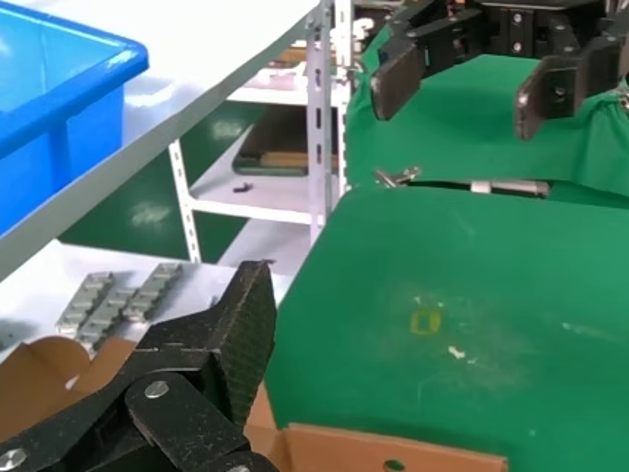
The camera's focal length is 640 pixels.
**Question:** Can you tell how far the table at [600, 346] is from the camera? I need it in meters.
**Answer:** roughly 0.609 meters

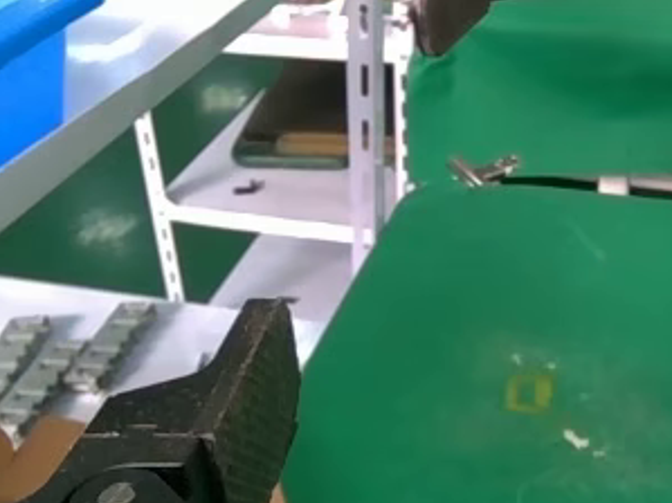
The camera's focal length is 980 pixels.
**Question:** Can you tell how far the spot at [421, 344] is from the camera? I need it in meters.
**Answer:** roughly 0.705 meters

